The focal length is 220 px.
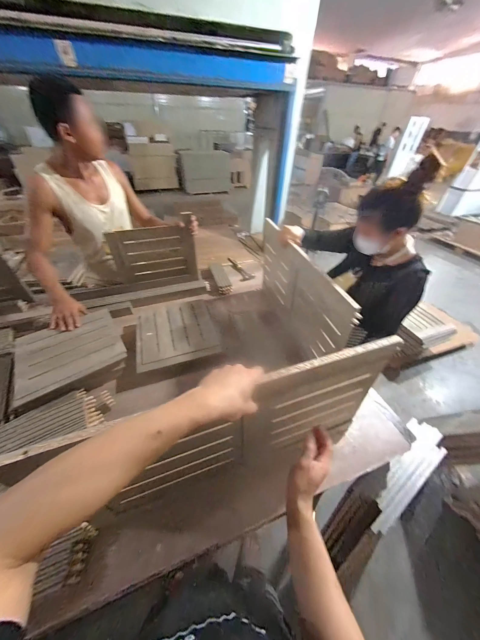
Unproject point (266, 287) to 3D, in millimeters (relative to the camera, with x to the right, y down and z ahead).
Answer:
(151, -187, 1247)

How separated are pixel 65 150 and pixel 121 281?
0.55 metres

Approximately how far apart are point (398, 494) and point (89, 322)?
1.23 meters

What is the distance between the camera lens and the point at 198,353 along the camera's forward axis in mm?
867

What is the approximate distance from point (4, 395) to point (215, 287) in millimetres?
915

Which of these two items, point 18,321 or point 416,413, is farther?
point 416,413

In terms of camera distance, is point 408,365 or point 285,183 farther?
point 285,183

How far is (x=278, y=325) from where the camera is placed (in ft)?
3.25

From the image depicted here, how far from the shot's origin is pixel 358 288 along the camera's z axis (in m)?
0.92

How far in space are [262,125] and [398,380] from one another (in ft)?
9.28

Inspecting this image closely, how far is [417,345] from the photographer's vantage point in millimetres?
1718

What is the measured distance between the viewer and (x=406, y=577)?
1021 mm

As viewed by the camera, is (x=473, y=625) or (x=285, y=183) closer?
(x=473, y=625)

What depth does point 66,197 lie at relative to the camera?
0.94 metres

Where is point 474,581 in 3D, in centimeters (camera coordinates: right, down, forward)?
(108.9, 121.2, 101.7)

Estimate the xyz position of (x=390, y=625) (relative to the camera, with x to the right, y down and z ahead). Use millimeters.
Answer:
(655, 1326, 953)

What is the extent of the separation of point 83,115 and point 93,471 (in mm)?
1182

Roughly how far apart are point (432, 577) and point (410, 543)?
123 millimetres

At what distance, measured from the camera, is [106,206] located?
1046 mm

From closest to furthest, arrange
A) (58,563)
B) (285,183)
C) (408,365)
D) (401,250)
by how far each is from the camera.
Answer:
(58,563) → (401,250) → (408,365) → (285,183)

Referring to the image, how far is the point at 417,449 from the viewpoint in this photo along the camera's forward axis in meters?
0.78

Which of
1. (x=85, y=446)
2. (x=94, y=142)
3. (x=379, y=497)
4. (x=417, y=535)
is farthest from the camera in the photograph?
(x=417, y=535)

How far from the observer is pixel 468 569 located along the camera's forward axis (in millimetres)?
1048
